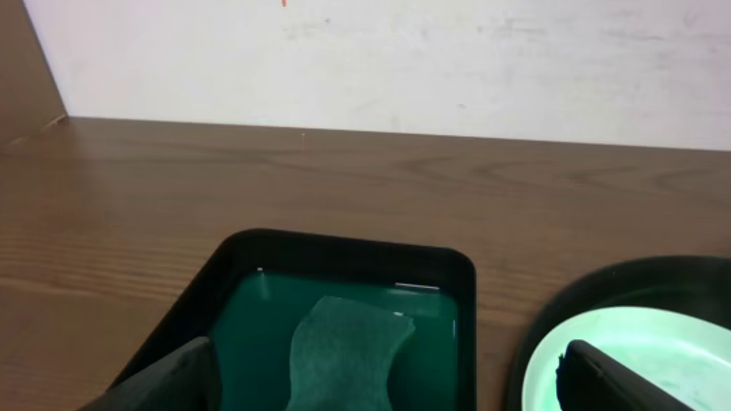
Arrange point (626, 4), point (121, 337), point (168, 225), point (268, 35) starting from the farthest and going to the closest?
point (268, 35)
point (626, 4)
point (168, 225)
point (121, 337)

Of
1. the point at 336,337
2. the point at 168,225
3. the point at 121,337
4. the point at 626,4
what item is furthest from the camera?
the point at 626,4

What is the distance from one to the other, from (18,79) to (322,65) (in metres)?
0.423

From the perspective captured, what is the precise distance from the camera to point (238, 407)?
0.855 ft

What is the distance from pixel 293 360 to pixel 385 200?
9.28 inches

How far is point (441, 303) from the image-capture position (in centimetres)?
32.8

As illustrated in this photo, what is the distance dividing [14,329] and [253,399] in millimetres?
194

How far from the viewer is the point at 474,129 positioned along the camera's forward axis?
2.016 ft

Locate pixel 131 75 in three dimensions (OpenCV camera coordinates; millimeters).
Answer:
(-337, -189, 653)

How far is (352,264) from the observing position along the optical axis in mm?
345

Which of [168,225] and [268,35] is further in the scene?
[268,35]

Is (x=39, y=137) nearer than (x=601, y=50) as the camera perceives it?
No

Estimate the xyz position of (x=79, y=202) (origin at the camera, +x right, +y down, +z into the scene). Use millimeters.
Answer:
(-302, -3, 479)

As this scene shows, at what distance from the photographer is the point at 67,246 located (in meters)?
0.409

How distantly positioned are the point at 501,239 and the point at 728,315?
0.177m

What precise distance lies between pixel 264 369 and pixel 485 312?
16.1 cm

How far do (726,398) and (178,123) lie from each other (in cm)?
69.8

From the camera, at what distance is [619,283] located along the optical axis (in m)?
0.327

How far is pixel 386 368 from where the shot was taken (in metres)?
0.255

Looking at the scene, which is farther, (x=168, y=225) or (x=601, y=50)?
(x=601, y=50)

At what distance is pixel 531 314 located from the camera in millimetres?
323

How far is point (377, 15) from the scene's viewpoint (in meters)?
0.554

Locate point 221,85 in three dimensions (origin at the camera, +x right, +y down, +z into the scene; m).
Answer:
(-0.205, -0.171, 0.640)
